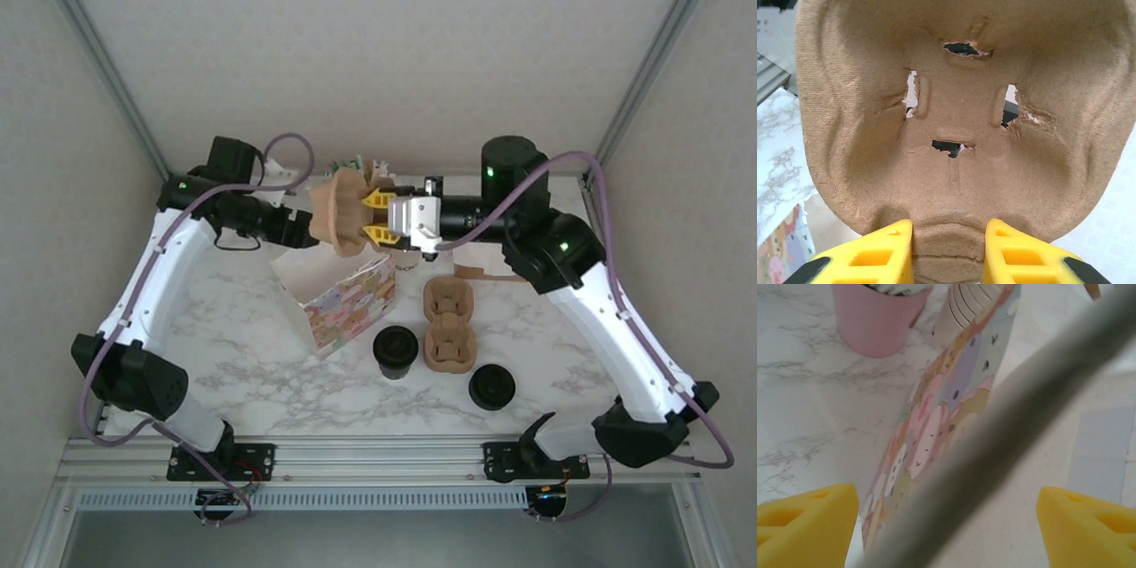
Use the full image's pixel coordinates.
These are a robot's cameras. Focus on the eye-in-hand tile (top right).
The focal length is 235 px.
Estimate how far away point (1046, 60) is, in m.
0.093
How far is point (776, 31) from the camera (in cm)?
60.1
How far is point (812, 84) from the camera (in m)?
0.068
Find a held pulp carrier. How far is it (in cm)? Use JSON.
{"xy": [958, 118], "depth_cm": 11.2}
